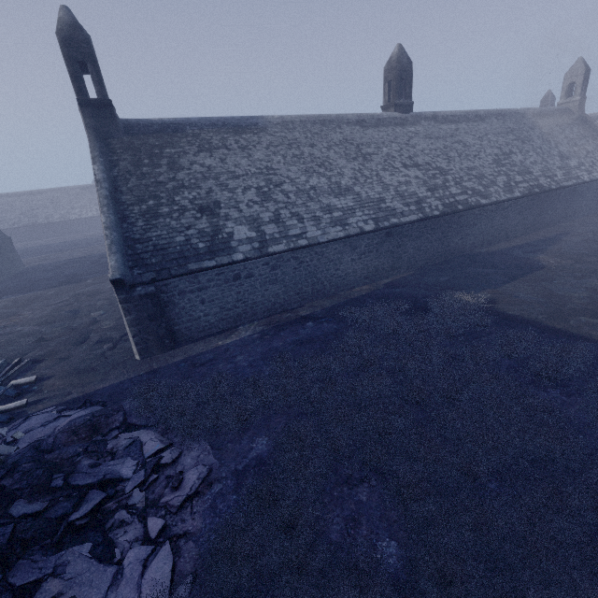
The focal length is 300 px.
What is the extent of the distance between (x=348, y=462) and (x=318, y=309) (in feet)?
26.5

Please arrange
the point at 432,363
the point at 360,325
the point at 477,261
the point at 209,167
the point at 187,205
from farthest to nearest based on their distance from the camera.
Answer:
the point at 477,261 > the point at 209,167 > the point at 187,205 > the point at 360,325 > the point at 432,363

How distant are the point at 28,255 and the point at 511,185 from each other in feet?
178

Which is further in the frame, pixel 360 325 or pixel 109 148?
pixel 109 148

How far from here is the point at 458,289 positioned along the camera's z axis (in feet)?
46.2

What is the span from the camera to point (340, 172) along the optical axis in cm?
1639

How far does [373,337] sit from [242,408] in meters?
5.21

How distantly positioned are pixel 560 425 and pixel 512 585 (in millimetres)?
3396

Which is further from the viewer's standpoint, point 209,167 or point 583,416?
point 209,167

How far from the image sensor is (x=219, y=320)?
12680 millimetres

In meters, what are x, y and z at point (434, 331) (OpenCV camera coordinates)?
(4.73, 1.12, 10.40)

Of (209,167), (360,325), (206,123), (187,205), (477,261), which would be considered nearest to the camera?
(360,325)

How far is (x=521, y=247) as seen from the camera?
19016mm

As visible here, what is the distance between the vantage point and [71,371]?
11.1 meters

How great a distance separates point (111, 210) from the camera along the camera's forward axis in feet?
38.0

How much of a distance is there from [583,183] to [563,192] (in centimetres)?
237

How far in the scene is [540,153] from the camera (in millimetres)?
23500

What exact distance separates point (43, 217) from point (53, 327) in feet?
191

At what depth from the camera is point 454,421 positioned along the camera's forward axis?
6645mm

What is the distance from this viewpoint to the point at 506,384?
24.3 feet

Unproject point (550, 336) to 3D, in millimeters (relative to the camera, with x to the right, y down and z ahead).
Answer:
(8205, 1233, 9742)

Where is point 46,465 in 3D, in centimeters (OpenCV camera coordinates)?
(-543, 358, 642)

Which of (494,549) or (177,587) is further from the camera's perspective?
(177,587)
